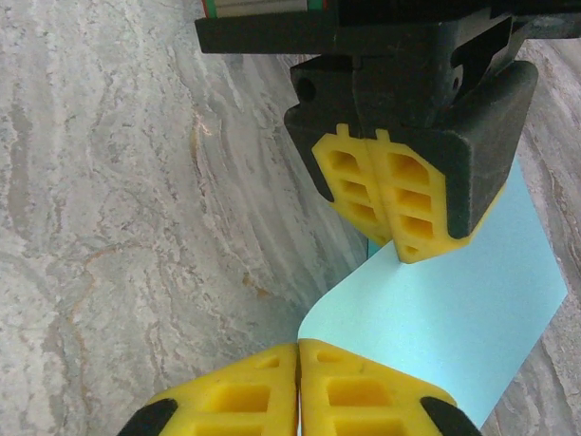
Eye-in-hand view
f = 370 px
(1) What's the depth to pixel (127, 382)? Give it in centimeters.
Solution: Depth: 10.9 cm.
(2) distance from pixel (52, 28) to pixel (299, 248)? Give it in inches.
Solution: 5.0 in or so.
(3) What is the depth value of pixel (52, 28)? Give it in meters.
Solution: 0.140 m or so.
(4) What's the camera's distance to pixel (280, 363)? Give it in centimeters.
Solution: The depth is 7.9 cm.
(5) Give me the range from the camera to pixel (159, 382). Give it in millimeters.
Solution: Depth: 112 mm.
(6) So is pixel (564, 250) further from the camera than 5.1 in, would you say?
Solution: yep
